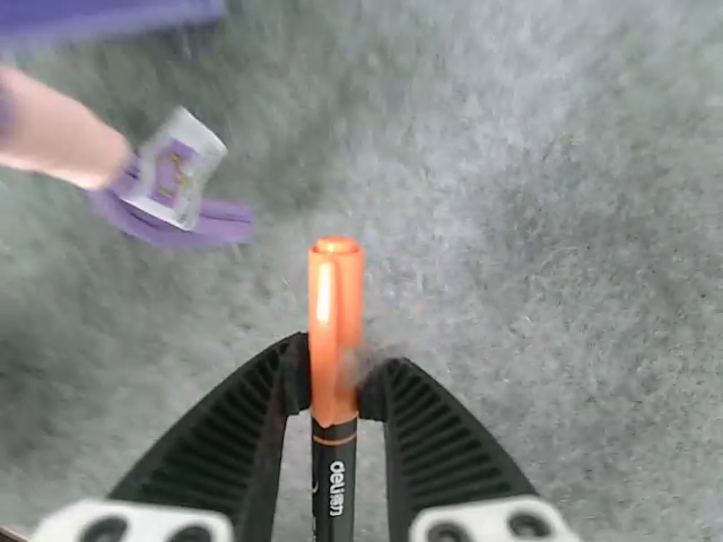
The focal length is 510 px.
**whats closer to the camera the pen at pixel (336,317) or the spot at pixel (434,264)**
It looks like the pen at pixel (336,317) is nearer.

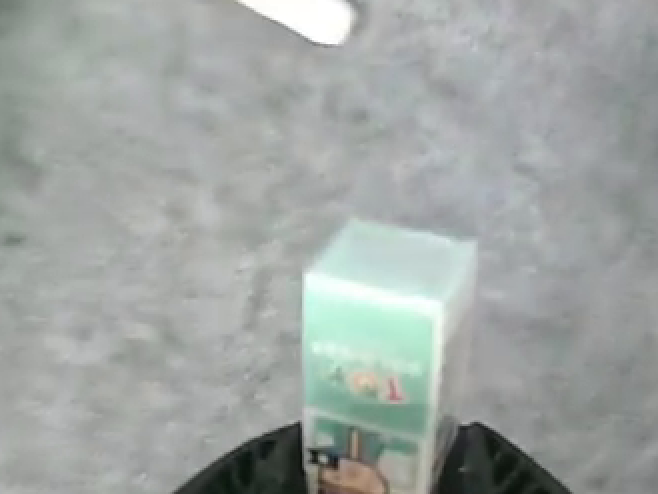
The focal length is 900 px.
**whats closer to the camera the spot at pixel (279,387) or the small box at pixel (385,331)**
It looks like the small box at pixel (385,331) is nearer.

